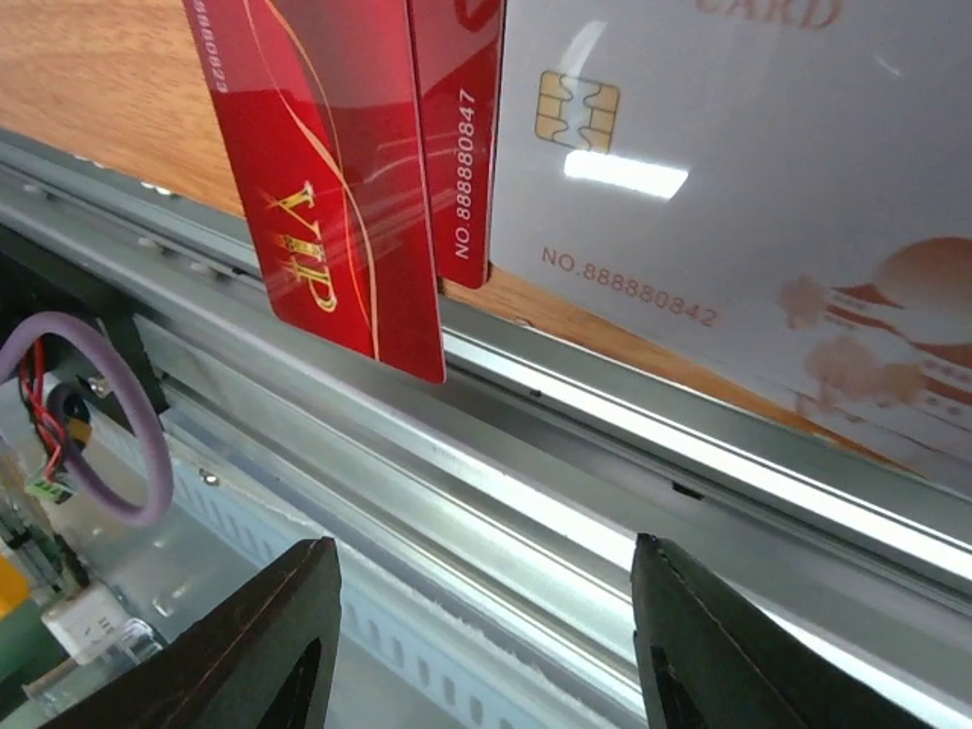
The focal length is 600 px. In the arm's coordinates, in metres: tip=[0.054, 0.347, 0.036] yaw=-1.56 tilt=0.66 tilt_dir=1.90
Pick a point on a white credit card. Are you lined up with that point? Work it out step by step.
White credit card: pixel (737, 178)
Spot straight below the gripper: (613, 419)
Offset right in the image: about 0.016 m
Offset up in the image: about 0.060 m
Image right, in the arm's axes = (cos(yaw), sin(yaw)) = (cos(-1.56), sin(-1.56)) = (0.011, -1.000)
Image up, in the arm's axes = (-sin(yaw), cos(yaw)) = (1.000, 0.011)
Move = offset right * image right + offset up * image up = 0.016 * (0.011, -1.000) + 0.060 * (1.000, 0.011) = (0.060, -0.015) m
Target = tip + move = (0.054, 0.347) + (0.060, -0.015) = (0.114, 0.332) m
Length of the move = sqrt(0.060^2 + (-0.015)^2) = 0.062 m
Lined up (within 0.02 m)? 0.062 >= 0.02, so no
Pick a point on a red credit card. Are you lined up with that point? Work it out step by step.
Red credit card: pixel (312, 79)
Spot straight below the gripper: (613, 419)
Offset right in the image: about -0.055 m
Offset up in the image: about 0.063 m
Image right, in the arm's axes = (cos(yaw), sin(yaw)) = (cos(-1.56), sin(-1.56)) = (0.011, -1.000)
Image up, in the arm's axes = (-sin(yaw), cos(yaw)) = (1.000, 0.011)
Move = offset right * image right + offset up * image up = -0.055 * (0.011, -1.000) + 0.063 * (1.000, 0.011) = (0.062, 0.056) m
Target = tip + move = (0.054, 0.347) + (0.062, 0.056) = (0.116, 0.403) m
Length of the move = sqrt(0.062^2 + 0.056^2) = 0.084 m
Lined up (within 0.02 m)? 0.084 >= 0.02, so no
